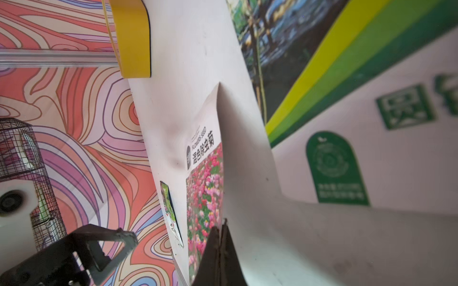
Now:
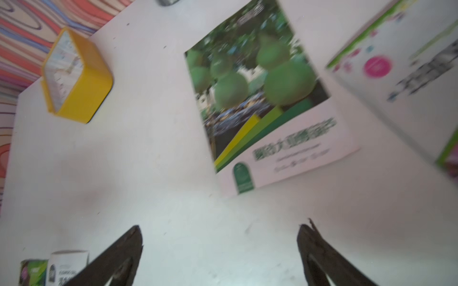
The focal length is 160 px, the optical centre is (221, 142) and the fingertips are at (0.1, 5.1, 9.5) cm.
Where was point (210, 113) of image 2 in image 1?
[250, 11]
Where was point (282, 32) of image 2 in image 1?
out of view
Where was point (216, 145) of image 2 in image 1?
[266, 93]
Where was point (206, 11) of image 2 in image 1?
out of view
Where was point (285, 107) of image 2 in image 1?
out of view
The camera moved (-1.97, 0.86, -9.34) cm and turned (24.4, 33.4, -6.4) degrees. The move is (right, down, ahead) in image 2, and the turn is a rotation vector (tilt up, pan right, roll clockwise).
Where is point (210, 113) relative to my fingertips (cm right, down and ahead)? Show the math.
In image 1: (250, 11)
Lens distortion: small
Without the rotation = (250, 11) rotated by (-24.4, -33.4, 6.4) degrees = (165, 96)
Parallax in x = 165 − 210 = -45 px
Pixels from centre = 165 − 221 = -56 px
Depth = (focal length × move right − pixels from centre × move ahead) ÷ parallax = (160 × (-1.97) − (-56) × (-9.34)) ÷ (-45) = (-315.2 − 523.04) ÷ (-45) = -838.24 ÷ (-45) = 18.6 cm
Right of the camera ≈ -1.3 cm
Down from the camera ≈ -3.2 cm
Offset = (right, down, depth) − fingertips = (-1.3, -3.2, 18.6) − (0.1, 5.1, 9.5) = (-1.4, -8.3, 9.1) cm
Between the fingers? no
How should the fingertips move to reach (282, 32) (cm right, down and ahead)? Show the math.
In image 1: out of view, so can't triangulate
Estimated depth ≈ 16.5 cm
Right of the camera ≈ 6.3 cm
Down from the camera ≈ -10.7 cm
Offset = (right, down, depth) − fingertips = (6.3, -10.7, 16.5) − (0.1, 5.1, 9.5) = (6.2, -15.8, 7.0) cm
Between the fingers? no
